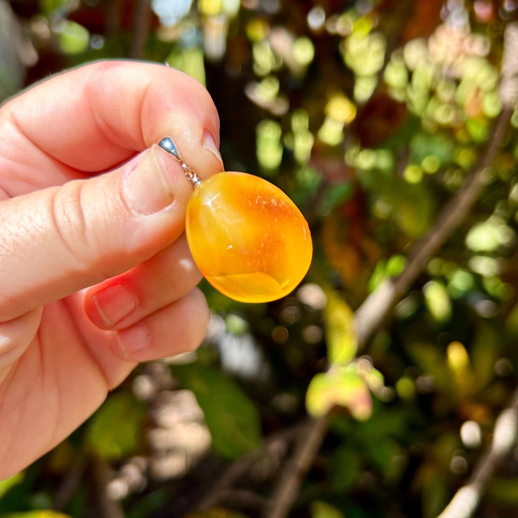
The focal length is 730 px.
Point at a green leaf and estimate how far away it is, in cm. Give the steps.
Location: (222, 409)
Endpoints: (190, 364), (251, 449)
Span in the image = sqrt((251 - 190)**2 + (449 - 364)**2) = 105 px
Actual span ~ 5.5 cm
Depth = focal length * actual span / span in the image = 730 * 5.5 / 105 = 38.2 cm
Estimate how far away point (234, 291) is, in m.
0.228
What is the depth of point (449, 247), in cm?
51.5
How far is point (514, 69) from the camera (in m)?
0.381
